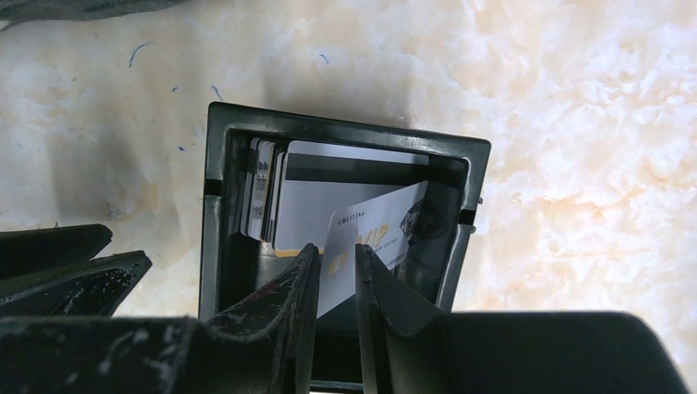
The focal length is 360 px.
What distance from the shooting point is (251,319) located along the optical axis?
7.3 centimetres

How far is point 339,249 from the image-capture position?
149mm

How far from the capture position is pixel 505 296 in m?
0.27

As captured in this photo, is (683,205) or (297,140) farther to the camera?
(683,205)

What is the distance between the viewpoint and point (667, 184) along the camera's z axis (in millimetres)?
256

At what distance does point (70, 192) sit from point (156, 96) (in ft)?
0.27

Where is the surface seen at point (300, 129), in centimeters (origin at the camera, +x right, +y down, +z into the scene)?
(-2.0, -2.8, 15.0)

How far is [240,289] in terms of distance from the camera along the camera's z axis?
0.659 feet

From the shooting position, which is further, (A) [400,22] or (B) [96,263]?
(A) [400,22]

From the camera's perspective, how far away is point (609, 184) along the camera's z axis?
252 millimetres

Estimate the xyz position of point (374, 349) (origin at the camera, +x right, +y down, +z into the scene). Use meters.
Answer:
(0.006, 0.037, 0.086)

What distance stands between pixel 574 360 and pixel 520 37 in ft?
0.78

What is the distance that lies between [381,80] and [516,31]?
0.291ft

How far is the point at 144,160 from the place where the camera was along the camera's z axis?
0.729ft

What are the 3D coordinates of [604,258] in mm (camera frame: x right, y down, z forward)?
(192, 46, 267)

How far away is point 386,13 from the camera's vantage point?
21.2 cm

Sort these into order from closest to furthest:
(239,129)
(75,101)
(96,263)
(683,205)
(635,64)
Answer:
(239,129)
(96,263)
(75,101)
(635,64)
(683,205)

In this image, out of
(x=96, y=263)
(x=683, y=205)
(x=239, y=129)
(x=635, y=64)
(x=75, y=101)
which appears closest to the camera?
(x=239, y=129)

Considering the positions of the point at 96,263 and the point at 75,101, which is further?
the point at 75,101

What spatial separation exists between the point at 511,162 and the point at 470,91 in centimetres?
5.6

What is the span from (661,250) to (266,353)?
1.080 feet

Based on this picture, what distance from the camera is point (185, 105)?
21.6 cm

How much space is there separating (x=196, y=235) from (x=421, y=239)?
146mm
